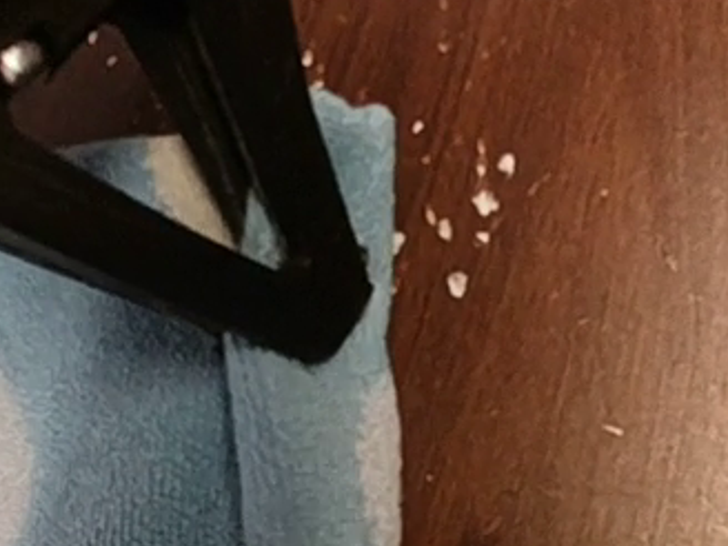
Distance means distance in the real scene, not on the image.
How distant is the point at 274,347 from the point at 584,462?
0.052 meters

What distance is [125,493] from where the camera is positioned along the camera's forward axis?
11.3 centimetres

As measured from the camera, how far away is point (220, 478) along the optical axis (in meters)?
0.111

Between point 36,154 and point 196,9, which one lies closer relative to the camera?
point 36,154

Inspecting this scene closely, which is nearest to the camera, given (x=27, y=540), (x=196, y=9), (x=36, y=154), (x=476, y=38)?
(x=36, y=154)

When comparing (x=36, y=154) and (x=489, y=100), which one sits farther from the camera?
(x=489, y=100)

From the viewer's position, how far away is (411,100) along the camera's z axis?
136mm

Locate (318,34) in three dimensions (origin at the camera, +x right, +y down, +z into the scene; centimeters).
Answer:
(-0.9, -4.8, 14.5)

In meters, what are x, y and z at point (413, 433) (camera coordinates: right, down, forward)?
(0.008, 0.026, 0.120)

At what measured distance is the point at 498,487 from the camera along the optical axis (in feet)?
0.378

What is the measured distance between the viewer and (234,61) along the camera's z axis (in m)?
0.096

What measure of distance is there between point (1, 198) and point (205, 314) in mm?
32

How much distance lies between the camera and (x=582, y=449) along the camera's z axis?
0.114 m

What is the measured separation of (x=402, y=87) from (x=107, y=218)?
0.238 feet

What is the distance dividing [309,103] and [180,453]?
5.7 cm

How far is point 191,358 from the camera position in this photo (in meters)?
0.118

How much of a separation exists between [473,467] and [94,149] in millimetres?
88

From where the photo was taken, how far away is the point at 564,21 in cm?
13.3

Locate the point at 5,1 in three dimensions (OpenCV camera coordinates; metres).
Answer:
(-0.036, -0.027, 0.066)

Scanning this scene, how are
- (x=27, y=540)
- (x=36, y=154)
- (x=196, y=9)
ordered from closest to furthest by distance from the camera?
(x=36, y=154), (x=196, y=9), (x=27, y=540)

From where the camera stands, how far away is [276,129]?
0.331ft

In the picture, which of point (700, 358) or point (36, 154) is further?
point (700, 358)
